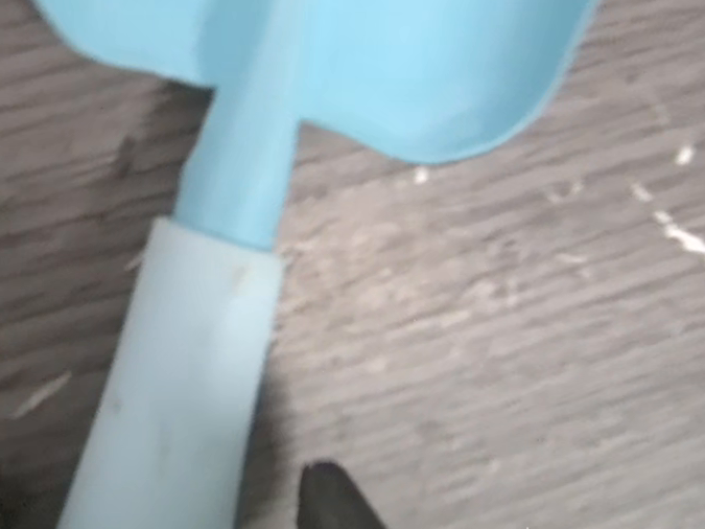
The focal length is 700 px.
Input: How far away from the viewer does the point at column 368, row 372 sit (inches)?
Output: 4.3
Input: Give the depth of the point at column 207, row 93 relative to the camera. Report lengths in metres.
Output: 0.087
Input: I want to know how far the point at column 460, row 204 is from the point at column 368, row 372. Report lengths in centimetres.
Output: 2.6
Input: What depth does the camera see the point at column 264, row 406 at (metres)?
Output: 0.103
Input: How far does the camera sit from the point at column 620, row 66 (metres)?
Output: 0.111
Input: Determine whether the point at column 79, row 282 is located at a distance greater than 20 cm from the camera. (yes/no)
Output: No
